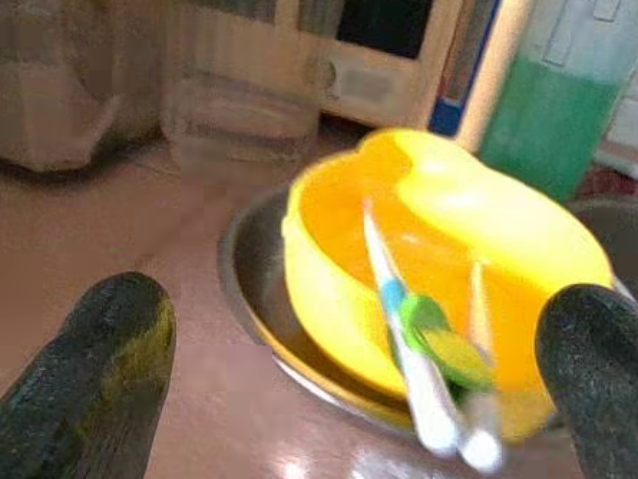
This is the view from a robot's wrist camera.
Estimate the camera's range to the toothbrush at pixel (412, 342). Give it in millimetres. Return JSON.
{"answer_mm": 123}
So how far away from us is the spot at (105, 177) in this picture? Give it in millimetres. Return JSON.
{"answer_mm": 288}
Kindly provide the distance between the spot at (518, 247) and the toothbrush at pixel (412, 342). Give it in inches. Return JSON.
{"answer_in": 4.4}
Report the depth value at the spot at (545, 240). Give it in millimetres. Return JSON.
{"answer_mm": 214}
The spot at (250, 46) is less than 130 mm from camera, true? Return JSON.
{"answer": false}
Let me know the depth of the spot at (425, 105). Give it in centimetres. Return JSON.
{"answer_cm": 33.0}
